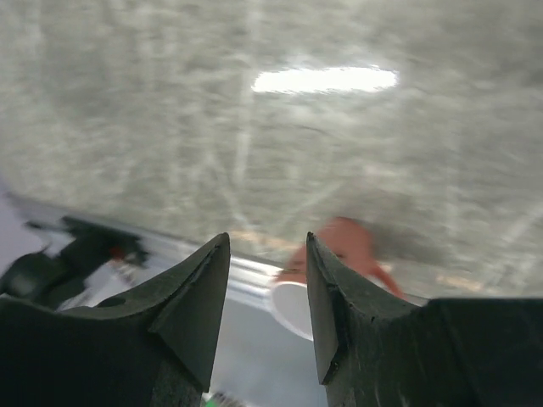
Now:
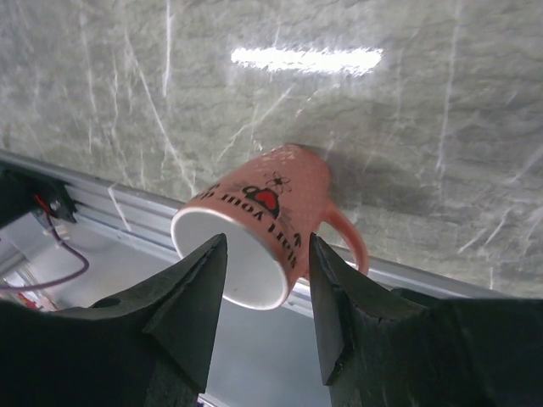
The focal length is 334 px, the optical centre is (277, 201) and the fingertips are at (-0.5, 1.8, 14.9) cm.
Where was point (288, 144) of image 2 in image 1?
[337, 217]
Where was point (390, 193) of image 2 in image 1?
[417, 251]
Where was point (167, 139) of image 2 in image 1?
[237, 210]
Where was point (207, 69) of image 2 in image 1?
[273, 168]
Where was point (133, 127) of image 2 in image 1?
[207, 201]
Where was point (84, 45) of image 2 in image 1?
[172, 147]
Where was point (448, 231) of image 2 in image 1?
[463, 276]
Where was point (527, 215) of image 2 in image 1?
[519, 266]
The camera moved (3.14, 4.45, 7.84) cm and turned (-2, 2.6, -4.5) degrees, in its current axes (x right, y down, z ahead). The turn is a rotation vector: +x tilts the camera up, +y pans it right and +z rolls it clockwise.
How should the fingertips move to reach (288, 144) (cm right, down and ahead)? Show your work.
Same point in image 1: (337, 217)
Lens distortion: small
Corrected for the turn = (337, 217) rotated by (2, -2.6, 4.5) degrees = (320, 209)
Disparity in y = 209 − 144 = 65 px
Pixels from centre = 209 − 201 = 8 px
Depth = (focal length × move down − pixels from centre × move ahead) ÷ disparity = (334 × 4.45 − 8 × 7.84) ÷ 65 = (1486.3 − 62.72) ÷ 65 = 1423.58 ÷ 65 = 21.9 cm
Right of the camera = (x − centre x) × depth ÷ focal length = (288 − 277) × 21.9 ÷ 334 = 0.7 cm
Down from the camera = (y − centre y) × depth ÷ focal length = (144 − 201) × 21.9 ÷ 334 = -3.7 cm
Offset = (right, down, depth) − fingertips = (0.7, -3.7, 21.9) − (-0.5, 1.8, 14.9) = (1.2, -5.5, 7.0) cm
Would the fingertips close on that exact spot? no
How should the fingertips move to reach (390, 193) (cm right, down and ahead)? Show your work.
Same point in image 1: (417, 251)
Lens distortion: small
Corrected for the turn = (417, 251) rotated by (2, -2.6, 4.5) degrees = (395, 248)
Disparity in y = 248 − 193 = 55 px
Pixels from centre = 248 − 201 = 47 px
Depth = (focal length × move down − pixels from centre × move ahead) ÷ disparity = (334 × 4.45 − 47 × 7.84) ÷ 55 = (1486.3 − 368.48) ÷ 55 = 1117.82 ÷ 55 = 20.3 cm
Right of the camera = (x − centre x) × depth ÷ focal length = (390 − 277) × 20.3 ÷ 334 = 6.9 cm
Down from the camera = (y − centre y) × depth ÷ focal length = (193 − 201) × 20.3 ÷ 334 = -0.5 cm
Offset = (right, down, depth) − fingertips = (6.9, -0.5, 20.3) − (-0.5, 1.8, 14.9) = (7.4, -2.3, 5.4) cm
Would the fingertips close on that exact spot? no
